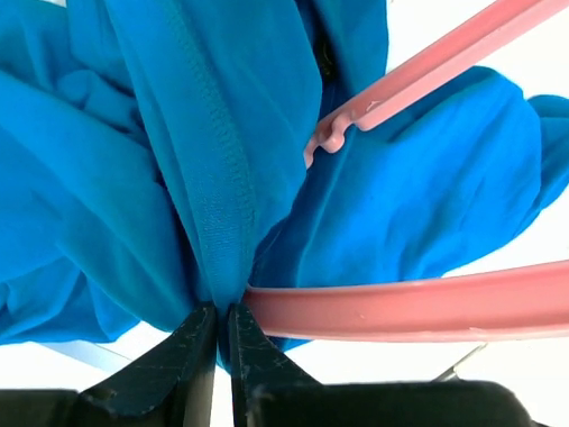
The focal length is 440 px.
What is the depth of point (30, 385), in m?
0.334
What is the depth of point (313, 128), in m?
0.161
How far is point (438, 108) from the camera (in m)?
0.177
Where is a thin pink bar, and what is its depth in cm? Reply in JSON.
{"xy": [520, 10], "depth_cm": 11.7}
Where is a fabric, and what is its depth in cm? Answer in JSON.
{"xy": [111, 176], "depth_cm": 17.3}
